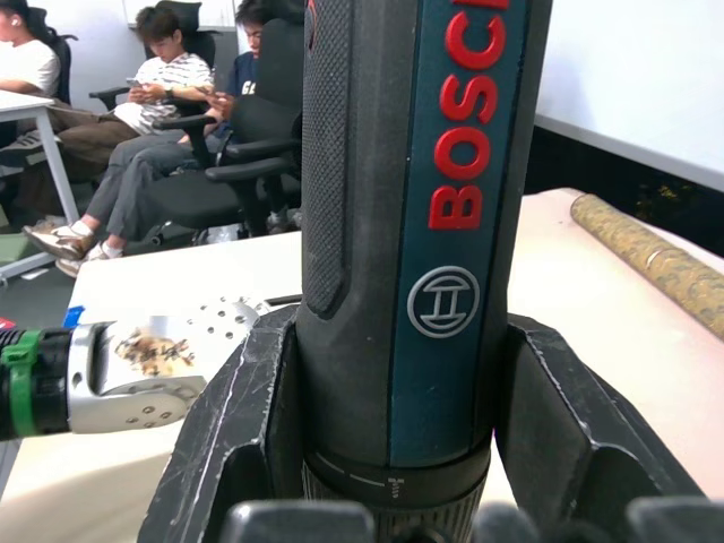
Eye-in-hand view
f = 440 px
[request] Can you tell if the spot at pixel (246, 362) is more than 10 centimetres away from the camera?
[reply] no
[request] Tell me how far it is between the spot at pixel (506, 62) and the spot at pixel (246, 362). Roughly is fine.
[reply] 6 centimetres
[request] Which one's nearer, the spot at pixel (86, 272) or the spot at pixel (302, 347)?
[reply] the spot at pixel (302, 347)
[request] Say the depth of the spot at pixel (506, 62). Roughly is fine.
[reply] 6 centimetres
[request] Estimate depth: the spot at pixel (589, 371). Roughly is fine.
[reply] 7 centimetres
